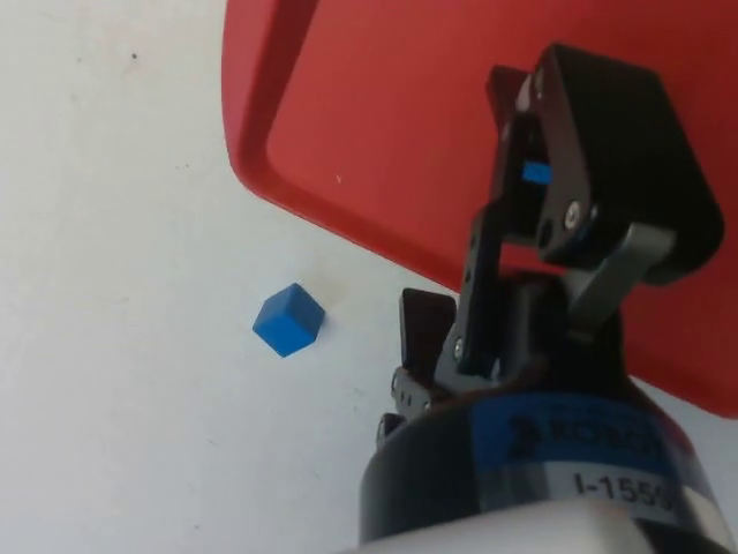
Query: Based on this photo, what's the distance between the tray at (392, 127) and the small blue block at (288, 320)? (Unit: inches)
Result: The distance is about 5.1 inches.
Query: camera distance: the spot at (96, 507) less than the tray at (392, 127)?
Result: No.
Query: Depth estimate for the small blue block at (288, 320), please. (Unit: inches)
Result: Roughly 16.5 inches from the viewpoint.
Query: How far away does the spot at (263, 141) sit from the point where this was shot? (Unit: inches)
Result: Roughly 15.0 inches.
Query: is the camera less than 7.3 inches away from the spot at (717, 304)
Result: No.
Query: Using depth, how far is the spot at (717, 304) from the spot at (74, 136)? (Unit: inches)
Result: Just about 14.8 inches.
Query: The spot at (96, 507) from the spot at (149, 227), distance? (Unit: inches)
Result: roughly 12.2 inches
